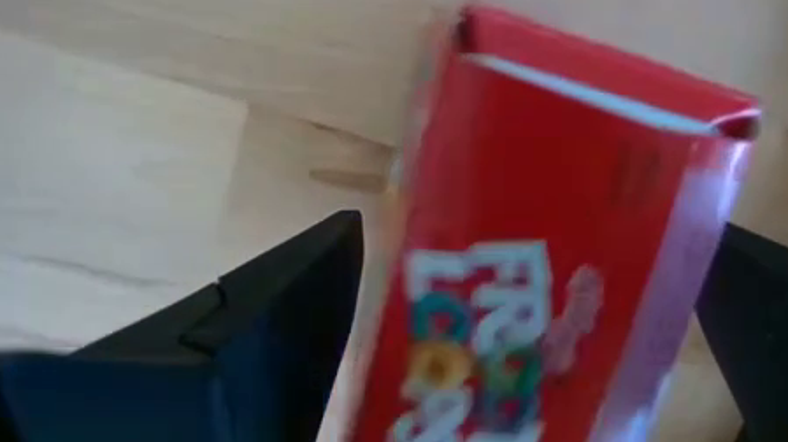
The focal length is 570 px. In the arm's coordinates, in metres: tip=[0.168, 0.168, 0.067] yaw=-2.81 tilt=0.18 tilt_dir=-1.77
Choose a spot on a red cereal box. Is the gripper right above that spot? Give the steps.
Red cereal box: at (576, 162)
Where the gripper would land: (529, 236)
Gap right in the picture ≈ -0.003 m
Gap up in the picture ≈ 0.025 m
Picture right, in the arm's axes = (cos(yaw), sin(yaw)) = (cos(-2.81), sin(-2.81)) = (-0.946, -0.326)
Picture up, in the arm's axes = (-sin(yaw), cos(yaw)) = (0.326, -0.946)
Move = gap right · picture right + gap up · picture up = -0.003 · (-0.946, -0.326) + 0.025 · (0.326, -0.946) = (0.011, -0.023) m
Goal = tip + move = (0.168, 0.168) + (0.011, -0.023) = (0.179, 0.145) m
Length of the move = √(0.011² + (-0.023)²) = 0.025 m
Lined up (within 0.02 m)? 0.025 ≥ 0.02, so no
